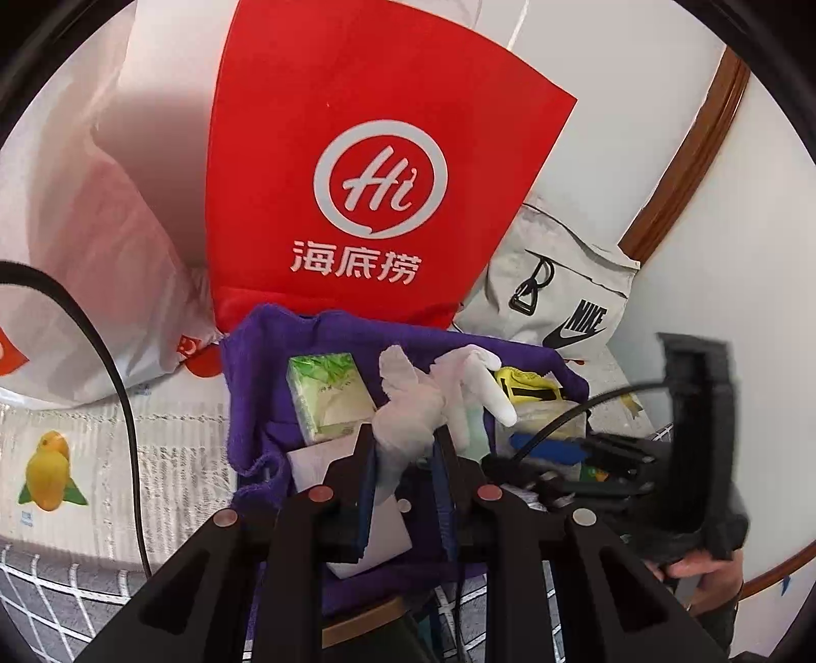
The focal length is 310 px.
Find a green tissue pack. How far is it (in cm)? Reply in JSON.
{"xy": [329, 398], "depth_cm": 21.0}
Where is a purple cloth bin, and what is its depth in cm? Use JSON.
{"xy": [255, 388], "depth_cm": 19.8}
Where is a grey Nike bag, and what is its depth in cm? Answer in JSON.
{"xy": [556, 291], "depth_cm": 31.5}
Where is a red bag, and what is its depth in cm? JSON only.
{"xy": [378, 169], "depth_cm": 16.8}
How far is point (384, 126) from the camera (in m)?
0.15
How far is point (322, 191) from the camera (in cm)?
17.2
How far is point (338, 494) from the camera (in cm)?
7.9
